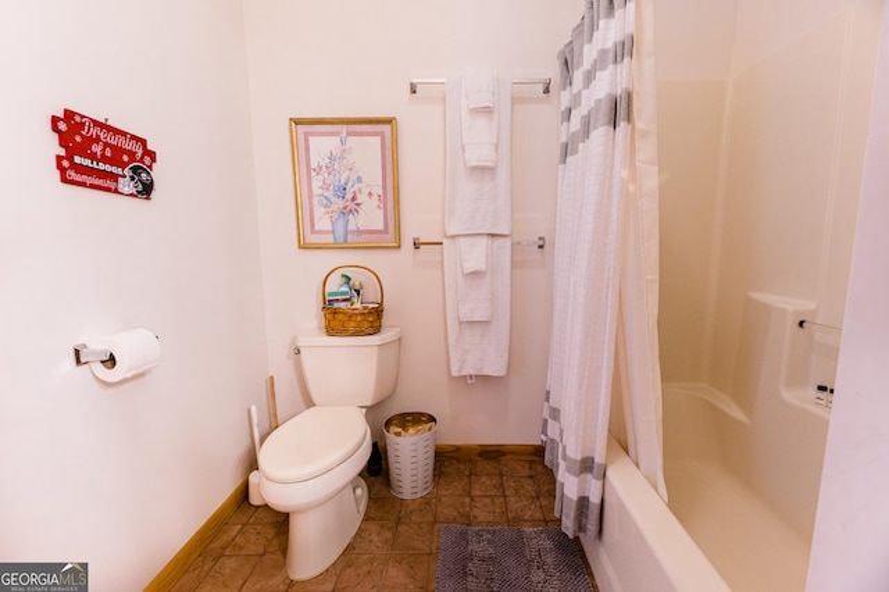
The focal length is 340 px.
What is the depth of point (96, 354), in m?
0.878
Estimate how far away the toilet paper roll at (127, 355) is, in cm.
90.8
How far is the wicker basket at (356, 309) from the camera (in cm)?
155.3
